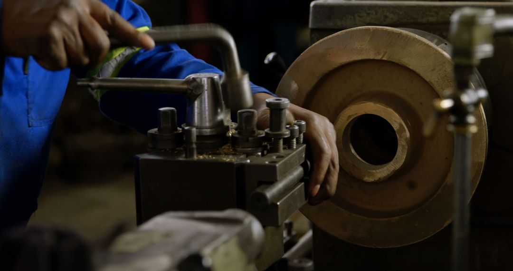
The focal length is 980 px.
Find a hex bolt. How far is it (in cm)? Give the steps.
Pixel: (277, 122)
Edge pixels: (277, 152), (278, 98)
Span in pixels = √((278 − 277)² + (152 − 98)²) = 54 px
Physical span ≈ 7.0 cm
Distance = focal length × physical span / span in pixels = 980 × 7.0 / 54 = 127.0 cm
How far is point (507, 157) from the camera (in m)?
1.505
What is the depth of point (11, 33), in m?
1.240
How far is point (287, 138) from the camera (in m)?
1.301
